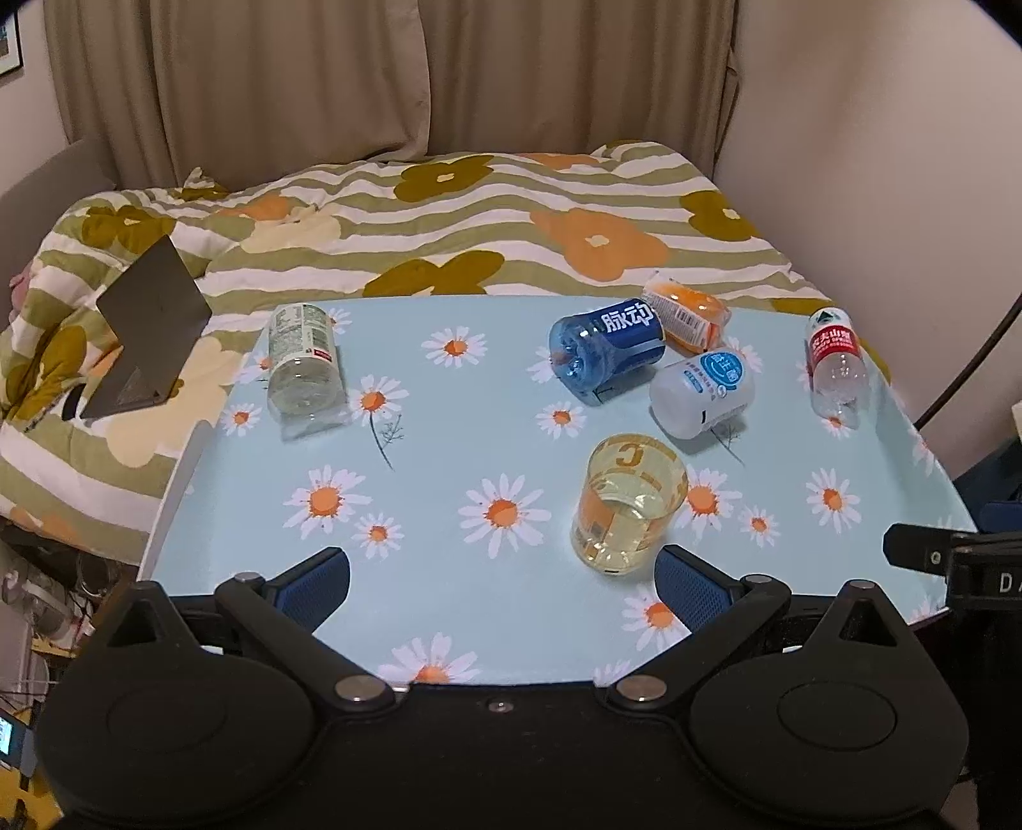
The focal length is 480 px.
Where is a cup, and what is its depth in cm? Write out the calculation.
Position in the image: (630, 505)
Edges: (581, 493), (673, 516)
Apparent span = sqrt((673 - 581)**2 + (516 - 493)**2) = 95 px
Real span ~ 5.5 cm
Depth = focal length * real span / apparent span = 480 * 5.5 / 95 = 27.8 cm
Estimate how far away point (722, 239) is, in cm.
93.7
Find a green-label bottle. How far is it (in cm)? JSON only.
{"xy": [304, 361], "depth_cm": 35.0}
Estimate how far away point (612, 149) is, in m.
1.293
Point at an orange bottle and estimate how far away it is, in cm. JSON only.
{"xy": [687, 316], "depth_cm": 41.4}
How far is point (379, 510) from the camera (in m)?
0.336
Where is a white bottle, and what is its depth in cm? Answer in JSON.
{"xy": [703, 393], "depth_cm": 33.6}
